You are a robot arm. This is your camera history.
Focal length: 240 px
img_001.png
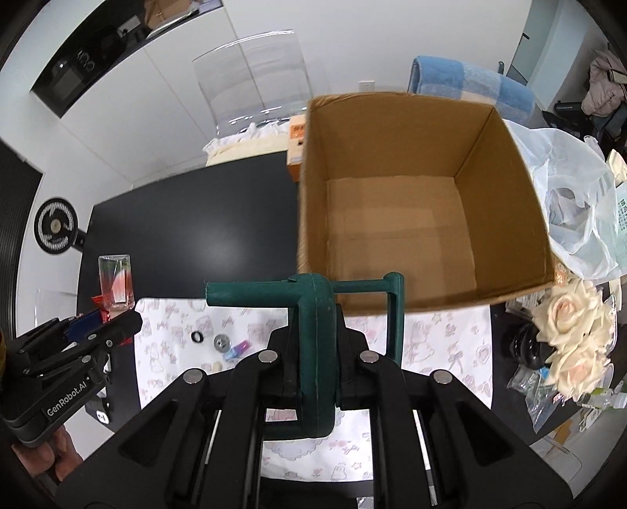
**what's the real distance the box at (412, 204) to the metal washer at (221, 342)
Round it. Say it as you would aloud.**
Sixteen inches

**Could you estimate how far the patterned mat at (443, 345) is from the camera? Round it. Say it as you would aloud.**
Thirteen inches

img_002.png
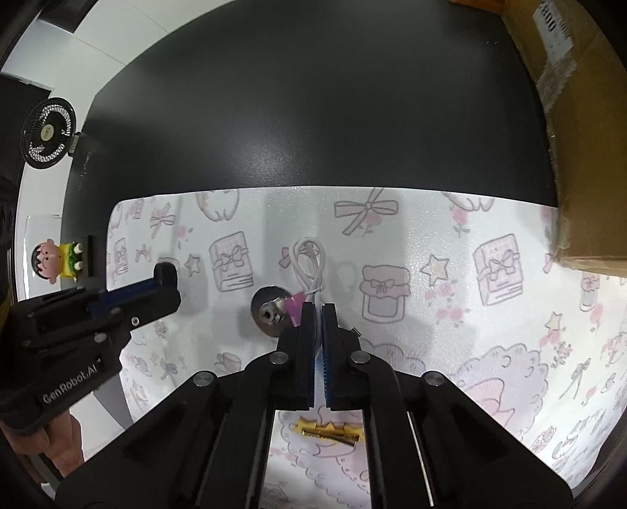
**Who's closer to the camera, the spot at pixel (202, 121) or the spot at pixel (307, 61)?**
The spot at pixel (307, 61)

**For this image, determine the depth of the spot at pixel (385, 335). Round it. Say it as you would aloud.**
Five inches

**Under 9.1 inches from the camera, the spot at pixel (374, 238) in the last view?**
Yes

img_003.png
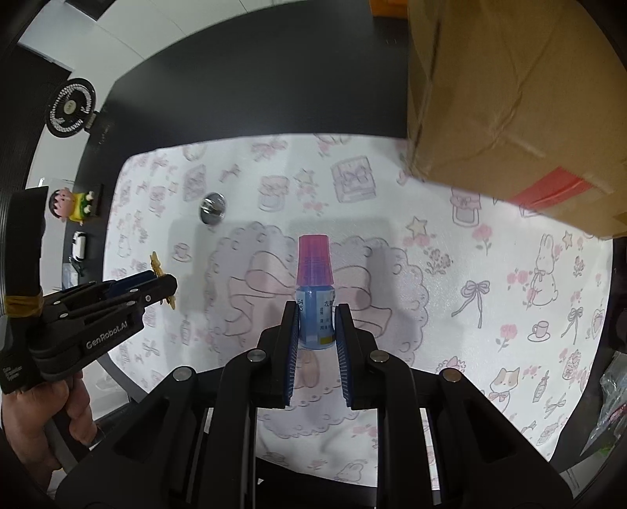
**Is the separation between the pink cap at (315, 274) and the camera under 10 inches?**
Yes

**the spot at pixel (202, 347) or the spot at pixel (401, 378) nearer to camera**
The spot at pixel (401, 378)

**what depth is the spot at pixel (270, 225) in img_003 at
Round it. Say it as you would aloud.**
Ten inches

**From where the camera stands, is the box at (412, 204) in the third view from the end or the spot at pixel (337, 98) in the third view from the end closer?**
The spot at pixel (337, 98) in the third view from the end

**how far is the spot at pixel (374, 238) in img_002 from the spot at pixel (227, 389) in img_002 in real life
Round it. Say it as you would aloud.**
Four inches

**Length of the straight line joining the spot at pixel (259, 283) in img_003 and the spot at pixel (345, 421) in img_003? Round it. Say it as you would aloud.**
Seven inches

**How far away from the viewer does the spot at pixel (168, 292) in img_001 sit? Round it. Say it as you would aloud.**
Seventeen inches

